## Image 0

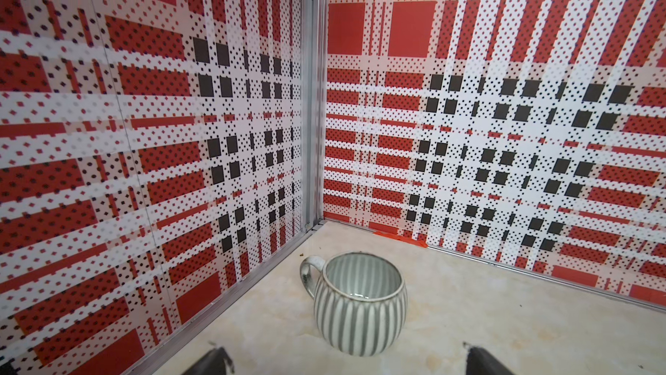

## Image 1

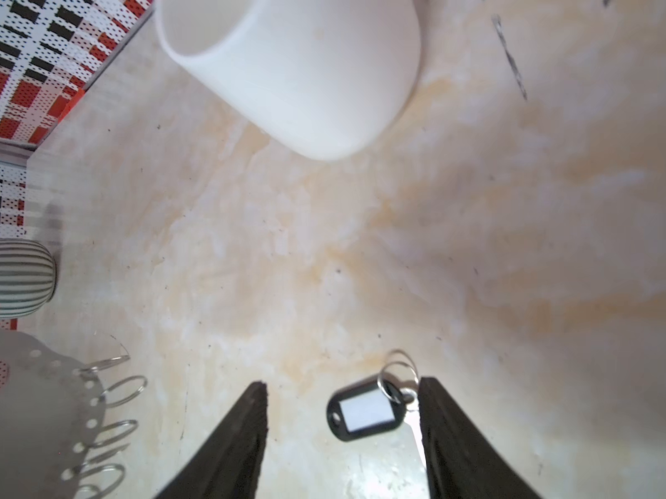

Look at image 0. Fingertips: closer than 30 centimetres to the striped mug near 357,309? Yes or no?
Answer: Yes.
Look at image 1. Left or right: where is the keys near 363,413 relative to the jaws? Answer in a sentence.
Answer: In the photo, the keys near 363,413 is found to the right of the gripper.
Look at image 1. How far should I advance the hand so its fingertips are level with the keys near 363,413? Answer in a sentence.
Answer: Projected onto the approach axis, the distance from the fingertips to the keys near 363,413 comes to 3.2 centimetres.
